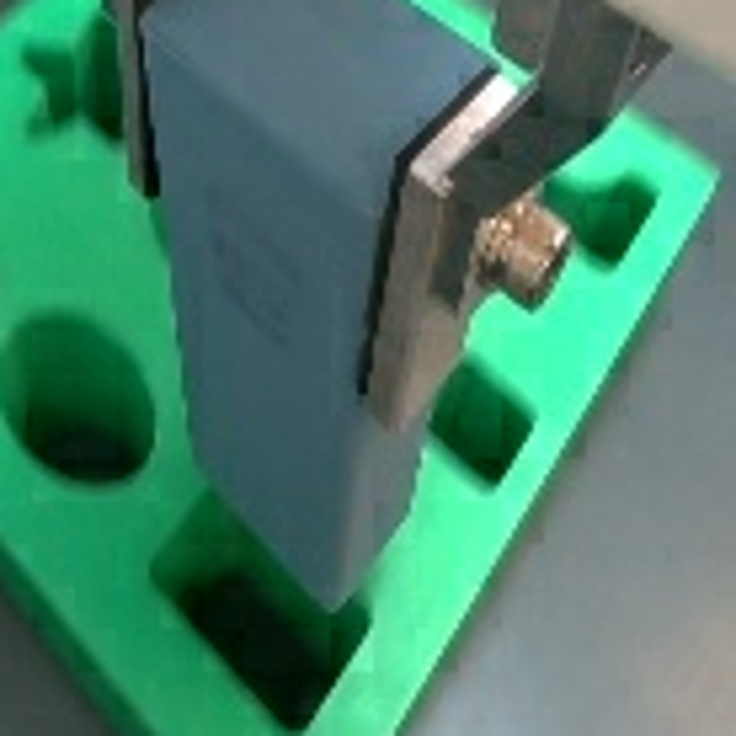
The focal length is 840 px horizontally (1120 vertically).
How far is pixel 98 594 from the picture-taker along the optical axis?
0.211 meters

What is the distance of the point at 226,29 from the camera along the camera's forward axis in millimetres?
129

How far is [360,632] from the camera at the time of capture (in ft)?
0.760

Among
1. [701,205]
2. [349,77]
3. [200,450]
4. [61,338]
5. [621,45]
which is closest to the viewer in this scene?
[621,45]

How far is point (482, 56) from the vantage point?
5.01 inches

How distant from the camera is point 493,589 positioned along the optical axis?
282 mm

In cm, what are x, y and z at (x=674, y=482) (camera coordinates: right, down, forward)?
(10.6, 3.1, 31.1)

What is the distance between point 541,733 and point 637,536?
0.066m

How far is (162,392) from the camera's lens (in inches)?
9.47

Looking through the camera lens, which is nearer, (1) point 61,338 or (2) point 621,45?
(2) point 621,45

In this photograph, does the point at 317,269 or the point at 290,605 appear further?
the point at 290,605

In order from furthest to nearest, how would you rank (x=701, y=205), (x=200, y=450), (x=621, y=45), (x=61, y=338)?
(x=701, y=205), (x=61, y=338), (x=200, y=450), (x=621, y=45)

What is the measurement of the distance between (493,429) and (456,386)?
15mm

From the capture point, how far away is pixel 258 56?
4.99 inches

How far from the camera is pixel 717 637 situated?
28.7 cm

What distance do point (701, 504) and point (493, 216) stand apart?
0.730 ft

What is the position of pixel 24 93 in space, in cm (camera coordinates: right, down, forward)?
(-12.3, -7.4, 28.7)

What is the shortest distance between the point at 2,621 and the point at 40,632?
16 mm

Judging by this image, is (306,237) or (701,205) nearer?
(306,237)

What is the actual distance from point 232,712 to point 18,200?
148 millimetres

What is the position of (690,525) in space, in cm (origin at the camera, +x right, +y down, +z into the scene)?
(10.9, 4.1, 30.4)

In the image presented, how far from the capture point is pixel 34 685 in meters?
0.244

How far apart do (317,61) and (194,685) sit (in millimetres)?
127
